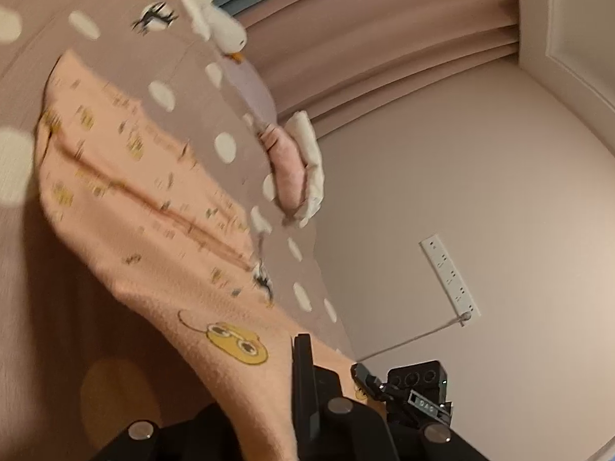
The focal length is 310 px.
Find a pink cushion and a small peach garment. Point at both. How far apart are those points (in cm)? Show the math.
Pink cushion: at (292, 161), depth ≈ 75.7 cm
Small peach garment: at (135, 186), depth ≈ 28.8 cm
Difference across the image ≈ 23.9 cm
Depth difference = 75.7 - 28.8 = 46.9 cm
Distance = sqrt(difference across the image^2 + depth difference^2) = sqrt(23.9^2 + 46.9^2) = 52.6 cm
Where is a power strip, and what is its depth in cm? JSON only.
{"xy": [449, 273], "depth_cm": 119.1}
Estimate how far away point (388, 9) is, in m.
1.07
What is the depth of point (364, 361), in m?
1.20
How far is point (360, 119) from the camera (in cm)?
166.2
